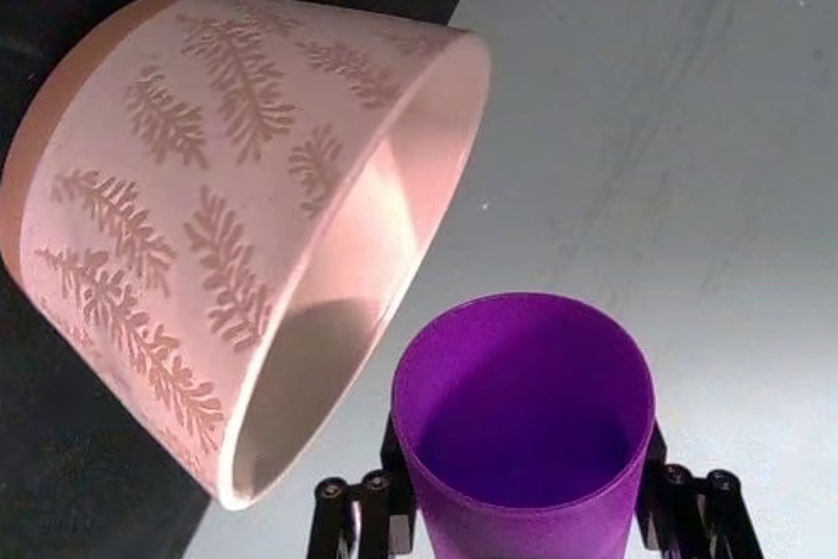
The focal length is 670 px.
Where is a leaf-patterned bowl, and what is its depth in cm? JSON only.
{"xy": [152, 167], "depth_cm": 13.0}
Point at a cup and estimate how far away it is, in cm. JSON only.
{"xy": [520, 430], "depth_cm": 16.4}
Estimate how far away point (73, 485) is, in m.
0.25
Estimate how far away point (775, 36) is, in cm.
68.3
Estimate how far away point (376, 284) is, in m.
0.24
